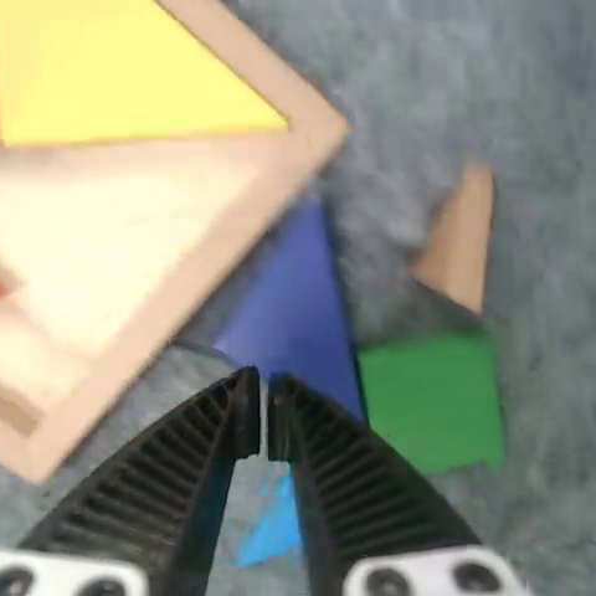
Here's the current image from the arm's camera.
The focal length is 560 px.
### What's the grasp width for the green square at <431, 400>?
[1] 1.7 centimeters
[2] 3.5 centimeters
[2]

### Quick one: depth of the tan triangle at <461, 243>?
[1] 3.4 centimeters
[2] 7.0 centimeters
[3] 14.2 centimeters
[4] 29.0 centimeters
[3]

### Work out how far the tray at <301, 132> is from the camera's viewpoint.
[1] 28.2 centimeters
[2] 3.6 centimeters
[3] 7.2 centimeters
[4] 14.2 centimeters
[4]

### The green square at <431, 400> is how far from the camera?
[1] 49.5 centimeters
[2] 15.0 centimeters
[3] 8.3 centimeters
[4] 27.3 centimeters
[2]

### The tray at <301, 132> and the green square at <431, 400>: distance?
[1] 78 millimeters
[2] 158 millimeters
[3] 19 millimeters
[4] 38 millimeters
[1]

